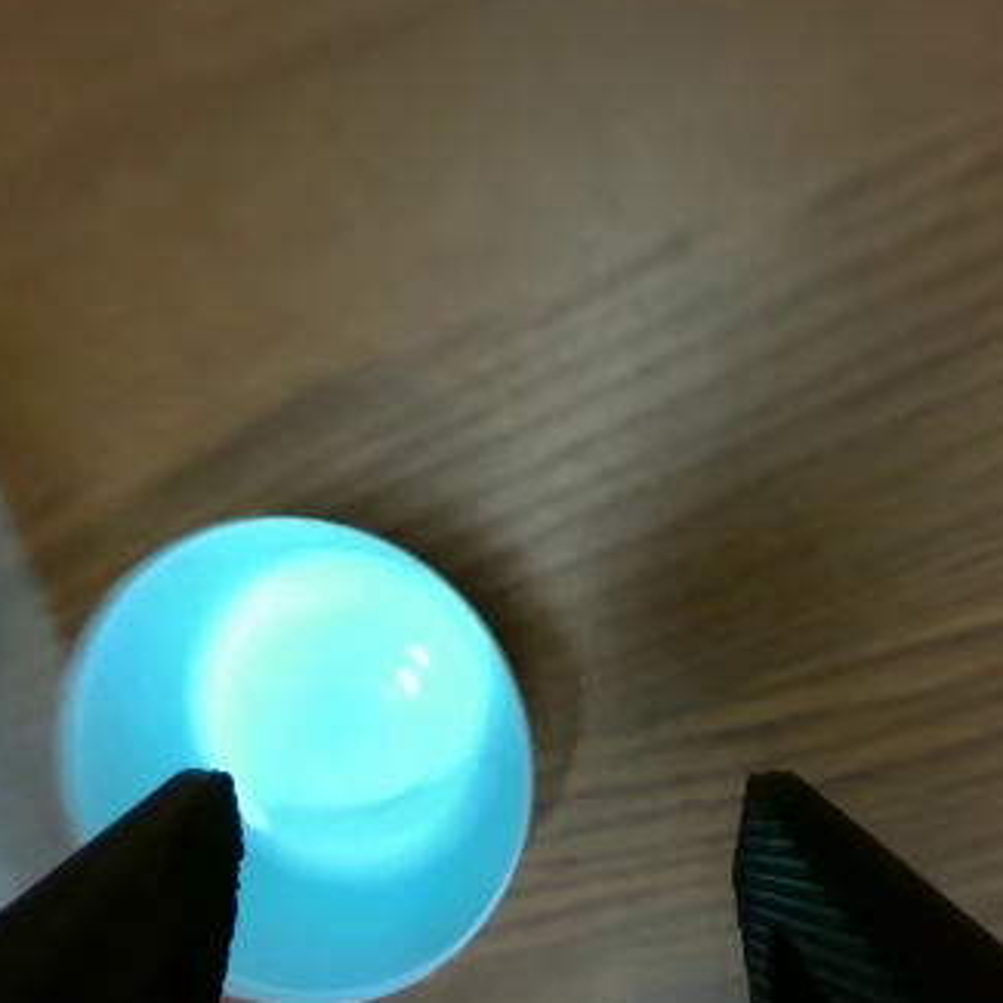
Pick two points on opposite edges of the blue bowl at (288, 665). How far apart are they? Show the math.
Physical size ≈ 12.5 cm
Edges: (134, 574), (476, 930)
Apparent size = √((476 - 134)² + (930 - 574)²) = 494 px
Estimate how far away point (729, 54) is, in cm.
28.0
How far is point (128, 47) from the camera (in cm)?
31.6
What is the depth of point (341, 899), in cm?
28.1
